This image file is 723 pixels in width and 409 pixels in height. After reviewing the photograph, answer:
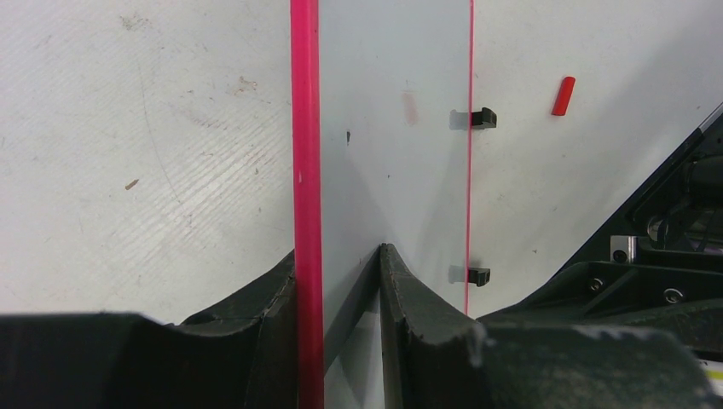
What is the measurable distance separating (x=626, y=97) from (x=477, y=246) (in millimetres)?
238

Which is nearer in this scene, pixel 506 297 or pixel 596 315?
pixel 596 315

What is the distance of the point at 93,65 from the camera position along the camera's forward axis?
0.943 feet

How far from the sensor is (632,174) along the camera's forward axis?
0.41 m

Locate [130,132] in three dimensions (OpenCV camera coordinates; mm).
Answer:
(-187, -63, 298)

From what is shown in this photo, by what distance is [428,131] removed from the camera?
19.7 cm

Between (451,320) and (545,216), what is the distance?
36.6 centimetres

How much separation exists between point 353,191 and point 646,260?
15.1 centimetres

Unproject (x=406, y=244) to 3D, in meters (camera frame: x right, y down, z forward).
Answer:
(0.022, 0.016, 0.170)

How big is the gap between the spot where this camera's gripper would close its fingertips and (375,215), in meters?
0.02

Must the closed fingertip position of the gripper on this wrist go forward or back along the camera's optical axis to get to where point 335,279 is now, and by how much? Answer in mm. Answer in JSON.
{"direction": "back", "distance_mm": 39}

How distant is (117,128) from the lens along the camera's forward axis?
295mm

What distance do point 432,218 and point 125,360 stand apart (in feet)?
0.62

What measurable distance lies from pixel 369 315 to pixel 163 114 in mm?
263

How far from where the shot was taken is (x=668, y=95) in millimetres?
413

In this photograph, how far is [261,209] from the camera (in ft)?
1.07

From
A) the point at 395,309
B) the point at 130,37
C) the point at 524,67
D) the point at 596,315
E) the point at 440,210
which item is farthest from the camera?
the point at 524,67

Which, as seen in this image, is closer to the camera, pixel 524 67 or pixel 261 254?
pixel 261 254

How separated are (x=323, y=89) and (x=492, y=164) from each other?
0.31 meters

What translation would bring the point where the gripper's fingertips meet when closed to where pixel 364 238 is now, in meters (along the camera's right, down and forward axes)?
(0.007, -0.007, -0.021)

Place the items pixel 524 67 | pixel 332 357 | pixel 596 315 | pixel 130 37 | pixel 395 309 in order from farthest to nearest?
1. pixel 524 67
2. pixel 130 37
3. pixel 596 315
4. pixel 332 357
5. pixel 395 309

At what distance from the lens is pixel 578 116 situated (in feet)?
1.28

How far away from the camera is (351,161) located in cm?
12.0

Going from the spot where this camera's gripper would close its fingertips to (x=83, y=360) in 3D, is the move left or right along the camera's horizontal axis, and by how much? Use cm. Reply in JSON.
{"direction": "left", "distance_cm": 1.9}

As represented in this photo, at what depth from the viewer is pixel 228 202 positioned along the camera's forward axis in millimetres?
320

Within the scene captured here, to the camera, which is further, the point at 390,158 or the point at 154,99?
the point at 154,99

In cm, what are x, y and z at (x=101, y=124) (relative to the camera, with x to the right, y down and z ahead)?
(-20.7, -6.8, 29.3)
